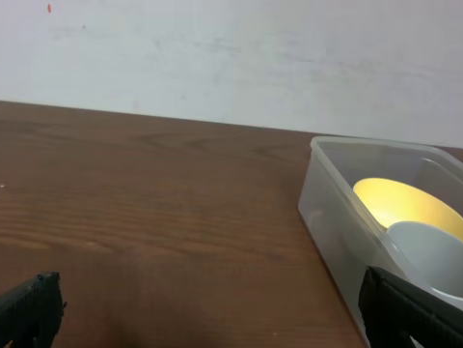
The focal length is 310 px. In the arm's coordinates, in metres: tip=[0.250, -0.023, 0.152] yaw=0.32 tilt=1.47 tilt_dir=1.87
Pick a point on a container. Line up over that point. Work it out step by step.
Container: at (328, 222)
Spot straight below the gripper: below the image
Error right in the image ≈ 0.150 m
Error up in the image ≈ 0.187 m
Image right, in the arm's axes = (cos(yaw), sin(yaw)) = (cos(0.32), sin(0.32)) = (0.949, 0.315)
Image up, in the arm's axes = (-sin(yaw), cos(yaw)) = (-0.315, 0.949)
Move = error right × image right + error up × image up = 0.150 × (0.949, 0.315) + 0.187 × (-0.315, 0.949) = (0.083, 0.225) m
Target = tip + move = (0.250, -0.023) + (0.083, 0.225) = (0.333, 0.202) m
Length of the move = √(0.083² + 0.225²) = 0.240 m
Already lined up (within 0.02 m)? 0.240 ≥ 0.02, so no
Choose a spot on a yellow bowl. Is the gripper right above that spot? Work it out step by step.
Yellow bowl: at (410, 205)
Spot straight below the gripper: below the image
Error right in the image ≈ 0.256 m
Error up in the image ≈ 0.223 m
Image right, in the arm's axes = (cos(yaw), sin(yaw)) = (cos(0.32), sin(0.32)) = (0.949, 0.315)
Image up, in the arm's axes = (-sin(yaw), cos(yaw)) = (-0.315, 0.949)
Move = error right × image right + error up × image up = 0.256 × (0.949, 0.315) + 0.223 × (-0.315, 0.949) = (0.173, 0.292) m
Target = tip + move = (0.250, -0.023) + (0.173, 0.292) = (0.423, 0.269) m
Length of the move = √(0.173² + 0.292²) = 0.339 m
Lined up (within 0.02 m)? 0.339 ≥ 0.02, so no
